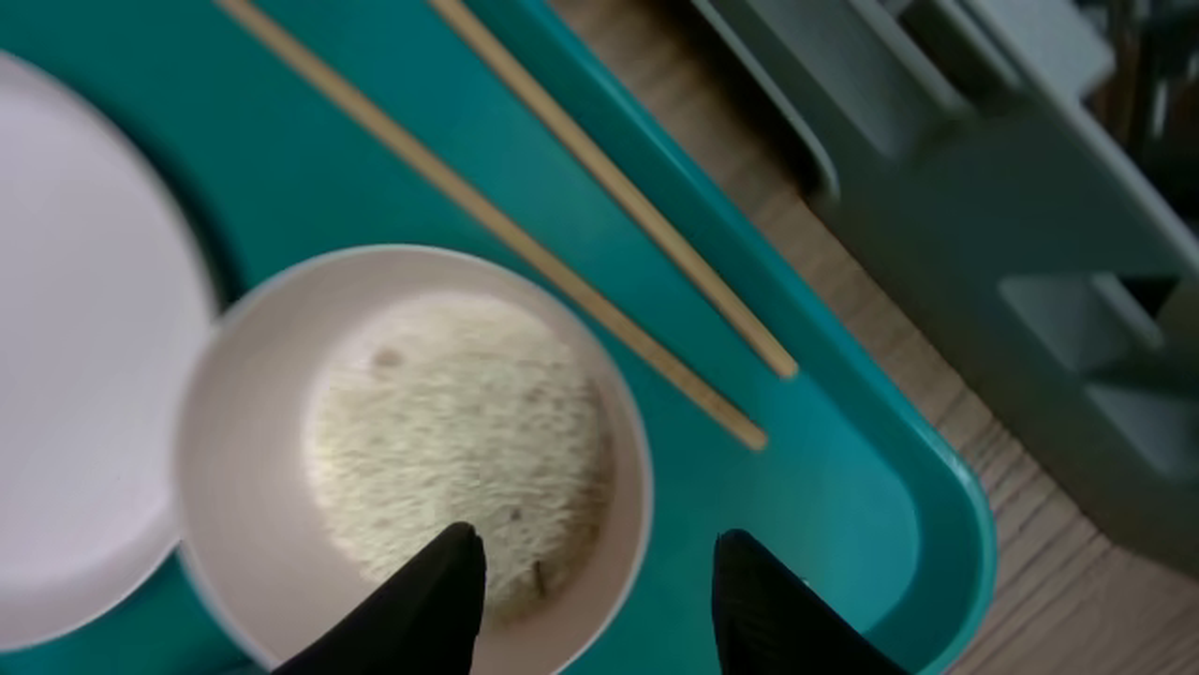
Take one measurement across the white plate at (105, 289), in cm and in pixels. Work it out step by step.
Actual size ≈ 14.6 cm
Opposite edges: (107, 122), (107, 608)
Apparent size = 608 - 122 = 486 px
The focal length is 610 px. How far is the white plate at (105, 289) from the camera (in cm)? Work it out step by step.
Distance = focal length × actual size / apparent size = 610 × 14.6 / 486 = 18.3 cm
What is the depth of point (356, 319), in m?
0.173
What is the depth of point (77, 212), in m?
0.183
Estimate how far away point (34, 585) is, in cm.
19.8
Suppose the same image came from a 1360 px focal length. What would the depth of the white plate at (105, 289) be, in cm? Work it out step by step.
Distance = focal length × actual size / apparent size = 1360 × 14.6 / 486 = 40.9 cm
